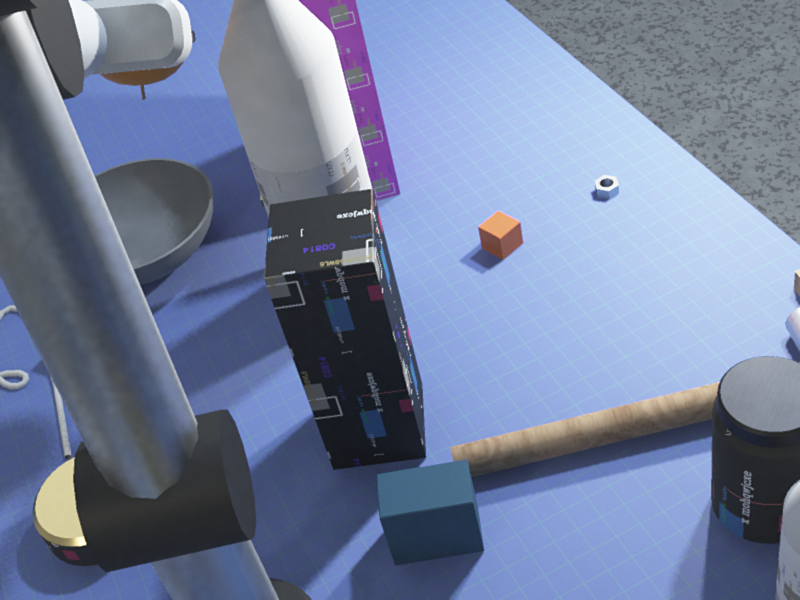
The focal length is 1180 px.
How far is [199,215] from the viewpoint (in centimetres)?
109.6

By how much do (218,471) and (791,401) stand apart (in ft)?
1.13

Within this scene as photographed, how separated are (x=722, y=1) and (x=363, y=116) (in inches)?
71.23

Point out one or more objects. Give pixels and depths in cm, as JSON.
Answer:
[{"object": "box", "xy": [346, 327], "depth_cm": 77.3}, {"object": "nut", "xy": [610, 186], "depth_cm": 104.8}]

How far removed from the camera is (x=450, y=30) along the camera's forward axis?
127.3cm

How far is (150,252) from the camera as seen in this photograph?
43.03 inches

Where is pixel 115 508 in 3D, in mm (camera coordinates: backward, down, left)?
(-604, 107, 146)

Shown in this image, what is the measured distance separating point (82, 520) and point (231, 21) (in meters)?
0.39

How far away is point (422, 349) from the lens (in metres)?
0.95

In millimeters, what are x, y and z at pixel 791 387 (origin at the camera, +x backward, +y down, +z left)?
(-714, 53, -237)

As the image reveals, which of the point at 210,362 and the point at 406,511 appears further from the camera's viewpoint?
the point at 210,362

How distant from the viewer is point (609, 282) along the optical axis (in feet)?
3.17

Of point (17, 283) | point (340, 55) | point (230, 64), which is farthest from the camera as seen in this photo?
point (340, 55)

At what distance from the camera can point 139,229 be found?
3.673ft

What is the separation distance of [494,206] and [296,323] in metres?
0.34

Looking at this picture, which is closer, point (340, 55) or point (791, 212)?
point (340, 55)

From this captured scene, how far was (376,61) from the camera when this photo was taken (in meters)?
1.26

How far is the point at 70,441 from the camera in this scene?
37.40 inches
